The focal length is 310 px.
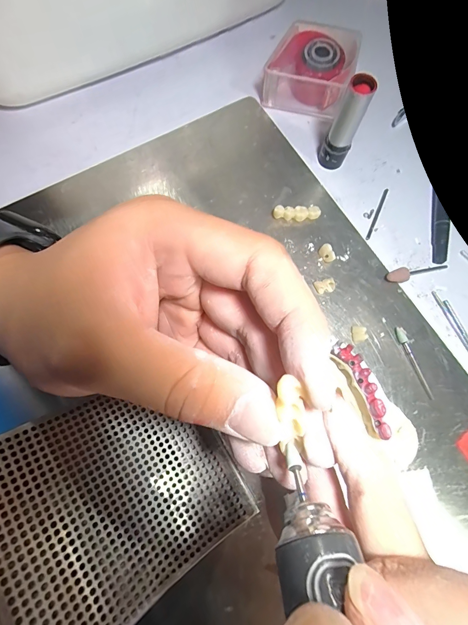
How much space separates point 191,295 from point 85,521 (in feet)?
0.382

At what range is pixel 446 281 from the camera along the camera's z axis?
0.691 feet

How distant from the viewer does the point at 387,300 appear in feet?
0.675

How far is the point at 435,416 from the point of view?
18.8cm

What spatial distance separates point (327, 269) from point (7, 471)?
204 mm

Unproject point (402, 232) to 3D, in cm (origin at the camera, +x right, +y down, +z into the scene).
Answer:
(11.9, -5.6, 22.0)

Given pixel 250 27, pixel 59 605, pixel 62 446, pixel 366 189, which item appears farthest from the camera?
pixel 250 27

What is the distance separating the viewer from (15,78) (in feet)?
0.722

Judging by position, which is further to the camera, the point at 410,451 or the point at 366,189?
the point at 366,189

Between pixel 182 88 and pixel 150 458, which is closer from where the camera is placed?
pixel 150 458

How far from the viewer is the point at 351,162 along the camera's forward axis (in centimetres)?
23.5

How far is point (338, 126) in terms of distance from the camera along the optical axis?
0.203 m

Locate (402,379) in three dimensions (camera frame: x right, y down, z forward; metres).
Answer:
(0.105, 0.041, 0.193)

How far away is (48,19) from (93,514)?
0.286 metres

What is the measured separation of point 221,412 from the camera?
3.60 inches

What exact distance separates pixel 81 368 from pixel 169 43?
27.5 cm

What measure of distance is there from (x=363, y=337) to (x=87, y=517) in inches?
6.91

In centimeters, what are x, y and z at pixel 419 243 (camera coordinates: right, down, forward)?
(13.0, -4.8, 21.8)

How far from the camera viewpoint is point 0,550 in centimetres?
12.0

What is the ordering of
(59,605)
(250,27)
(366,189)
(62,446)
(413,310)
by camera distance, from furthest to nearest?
(250,27) > (366,189) > (413,310) > (62,446) > (59,605)

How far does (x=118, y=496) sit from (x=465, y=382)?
21.1 centimetres

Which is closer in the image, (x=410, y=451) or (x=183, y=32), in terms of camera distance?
(x=410, y=451)

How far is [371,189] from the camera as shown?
0.753 ft
